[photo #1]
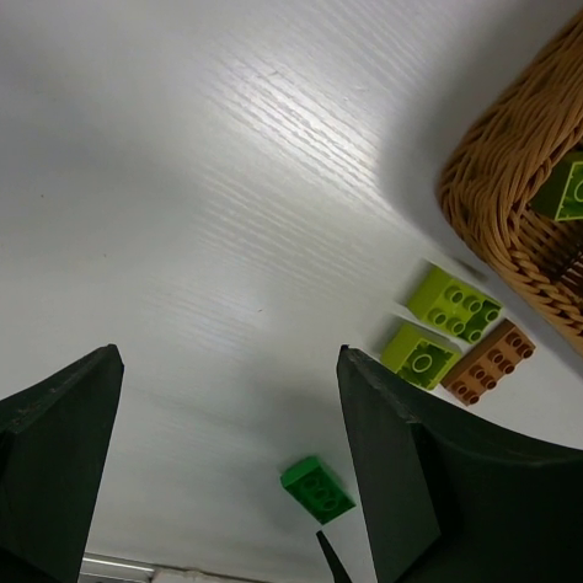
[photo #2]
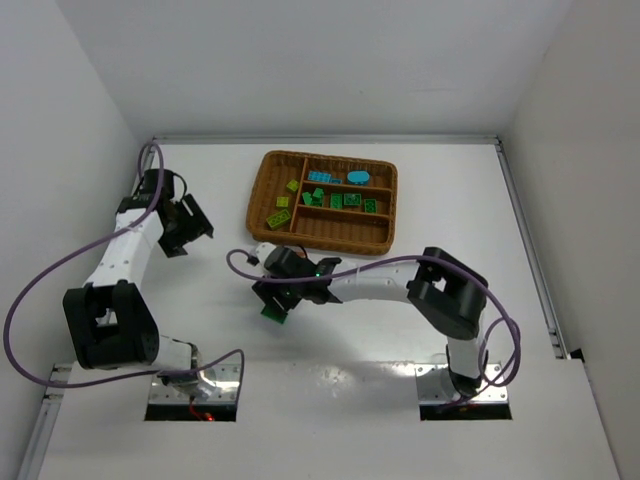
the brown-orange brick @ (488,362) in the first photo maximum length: 6.2 cm.
